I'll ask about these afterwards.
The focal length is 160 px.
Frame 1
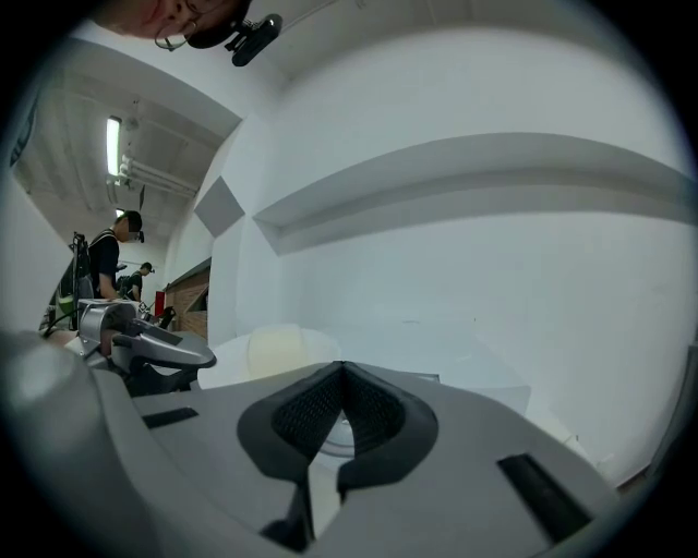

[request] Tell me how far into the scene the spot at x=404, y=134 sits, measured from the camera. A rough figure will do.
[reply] 35 cm
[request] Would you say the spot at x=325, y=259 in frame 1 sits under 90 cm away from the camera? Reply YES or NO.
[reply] YES
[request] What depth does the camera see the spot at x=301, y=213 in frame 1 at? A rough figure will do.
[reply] 66 cm
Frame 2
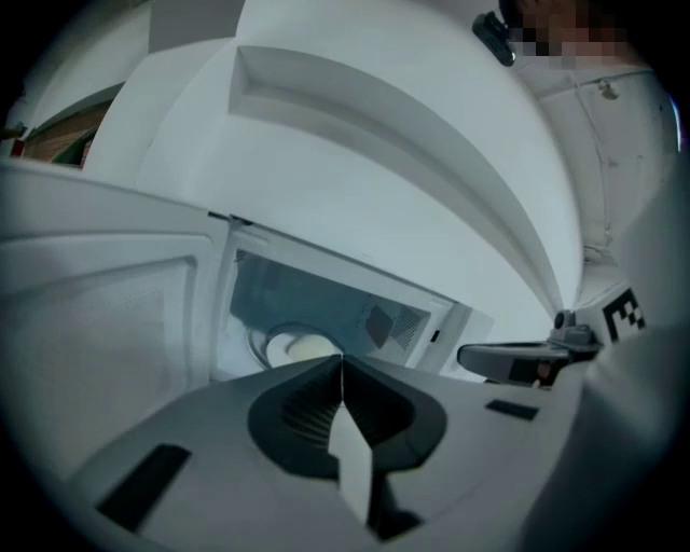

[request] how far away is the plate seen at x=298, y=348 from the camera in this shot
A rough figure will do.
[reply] 26 cm
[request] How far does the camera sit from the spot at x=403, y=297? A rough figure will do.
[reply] 21 cm
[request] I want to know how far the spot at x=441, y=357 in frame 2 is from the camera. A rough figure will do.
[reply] 23 cm
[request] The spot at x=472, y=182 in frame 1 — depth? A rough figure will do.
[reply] 39 cm
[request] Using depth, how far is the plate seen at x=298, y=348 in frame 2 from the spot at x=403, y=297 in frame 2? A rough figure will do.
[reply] 20 cm
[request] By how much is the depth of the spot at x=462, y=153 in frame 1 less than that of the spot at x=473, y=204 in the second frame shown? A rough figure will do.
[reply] 21 cm
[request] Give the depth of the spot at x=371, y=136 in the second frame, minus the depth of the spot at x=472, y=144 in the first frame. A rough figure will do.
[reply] 12 cm
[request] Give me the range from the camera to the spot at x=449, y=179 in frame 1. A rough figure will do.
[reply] 43 cm
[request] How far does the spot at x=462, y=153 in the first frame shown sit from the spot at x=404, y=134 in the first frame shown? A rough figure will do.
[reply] 17 cm
